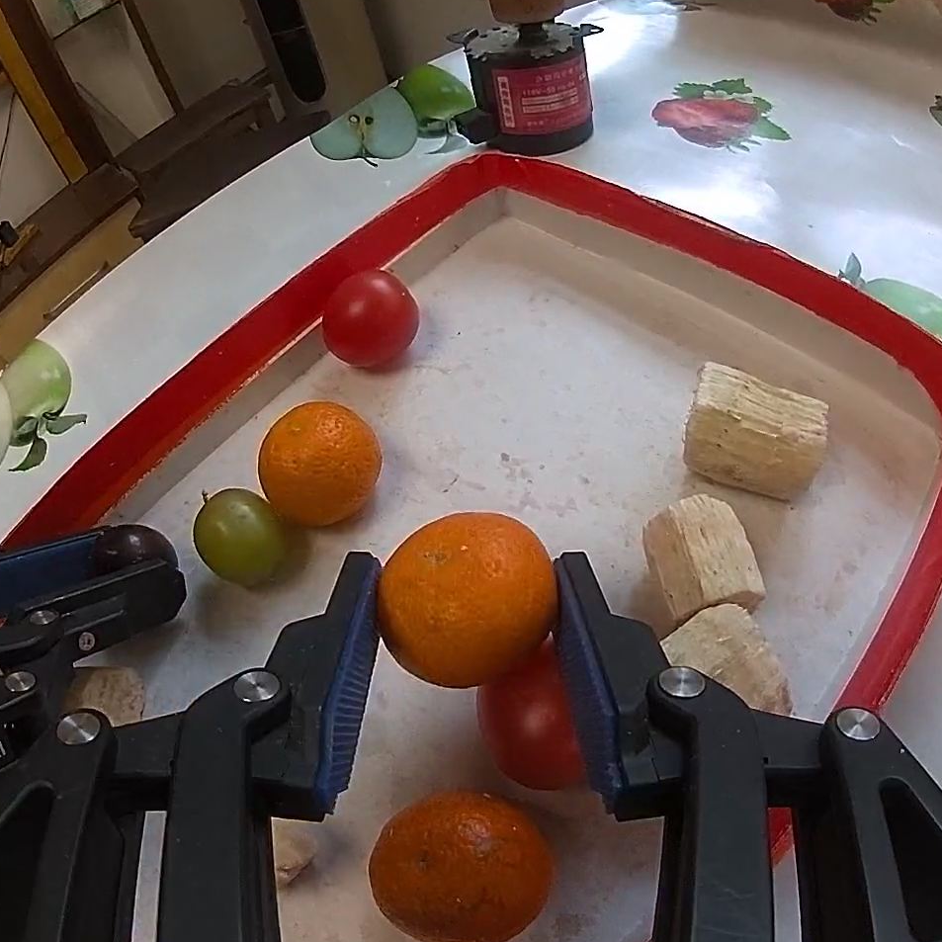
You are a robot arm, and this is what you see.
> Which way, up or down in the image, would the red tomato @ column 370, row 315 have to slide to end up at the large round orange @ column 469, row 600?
down
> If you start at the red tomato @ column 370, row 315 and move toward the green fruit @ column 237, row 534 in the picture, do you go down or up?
down
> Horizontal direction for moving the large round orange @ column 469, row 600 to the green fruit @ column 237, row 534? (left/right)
left
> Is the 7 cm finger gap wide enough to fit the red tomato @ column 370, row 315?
yes
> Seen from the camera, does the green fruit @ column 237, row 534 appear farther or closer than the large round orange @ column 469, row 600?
farther
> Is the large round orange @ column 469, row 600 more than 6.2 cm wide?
no
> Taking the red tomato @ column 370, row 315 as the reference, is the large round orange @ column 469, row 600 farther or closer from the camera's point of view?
closer
